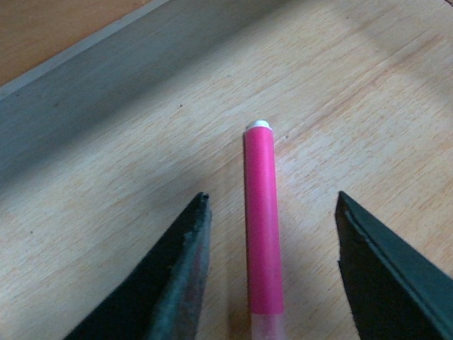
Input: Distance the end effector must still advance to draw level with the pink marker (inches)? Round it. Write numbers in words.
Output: two inches
